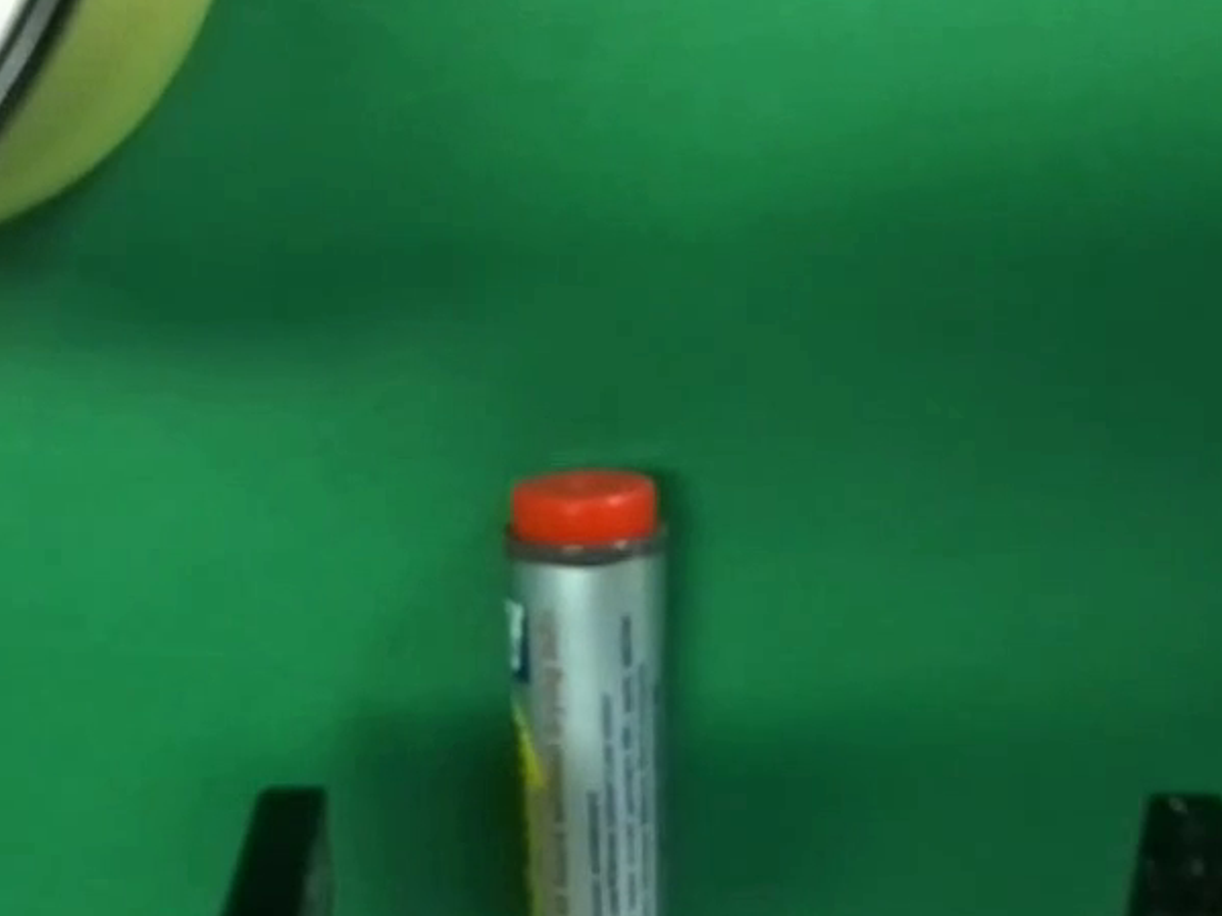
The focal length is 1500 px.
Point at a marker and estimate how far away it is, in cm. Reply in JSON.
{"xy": [584, 513], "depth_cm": 16.9}
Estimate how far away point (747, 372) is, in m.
0.18
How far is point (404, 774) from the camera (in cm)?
19.3
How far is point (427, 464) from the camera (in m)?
0.18
